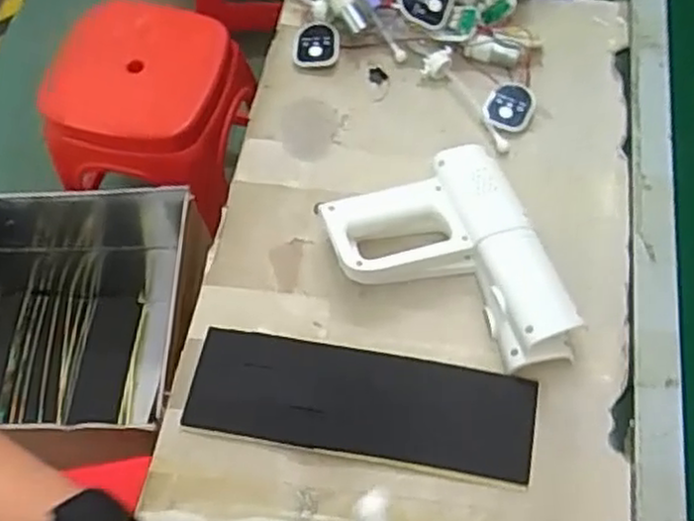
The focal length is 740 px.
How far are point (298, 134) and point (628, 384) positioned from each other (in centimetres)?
43.2

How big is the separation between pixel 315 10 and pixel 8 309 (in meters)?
0.94

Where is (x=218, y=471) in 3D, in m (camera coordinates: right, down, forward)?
(-0.111, 0.182, 0.644)

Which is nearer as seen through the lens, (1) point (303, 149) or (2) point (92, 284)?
(1) point (303, 149)

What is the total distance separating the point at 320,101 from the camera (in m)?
0.84

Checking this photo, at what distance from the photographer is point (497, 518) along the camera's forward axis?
0.60m

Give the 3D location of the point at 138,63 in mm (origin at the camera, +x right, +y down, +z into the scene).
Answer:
(-350, -330, 1263)

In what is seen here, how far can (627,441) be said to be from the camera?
629 millimetres

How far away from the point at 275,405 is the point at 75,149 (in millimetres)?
822

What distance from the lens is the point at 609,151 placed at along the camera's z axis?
2.470 feet

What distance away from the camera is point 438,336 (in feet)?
2.21

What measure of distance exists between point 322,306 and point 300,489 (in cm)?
17.4

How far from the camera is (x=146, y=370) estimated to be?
4.781 ft

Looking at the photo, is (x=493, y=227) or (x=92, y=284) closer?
(x=493, y=227)

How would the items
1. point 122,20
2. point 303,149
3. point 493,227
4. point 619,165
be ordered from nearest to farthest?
point 493,227
point 619,165
point 303,149
point 122,20

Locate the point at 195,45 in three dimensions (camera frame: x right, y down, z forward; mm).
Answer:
(-255, -363, 1265)

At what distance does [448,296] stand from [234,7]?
1.28 metres

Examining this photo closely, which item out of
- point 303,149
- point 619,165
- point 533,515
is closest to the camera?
point 533,515

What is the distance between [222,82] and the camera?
1.36m

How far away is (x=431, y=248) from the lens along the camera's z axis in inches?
26.92

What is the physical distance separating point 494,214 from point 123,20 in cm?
86.3

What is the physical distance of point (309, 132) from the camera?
32.51 inches

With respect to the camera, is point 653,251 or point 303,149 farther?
point 303,149
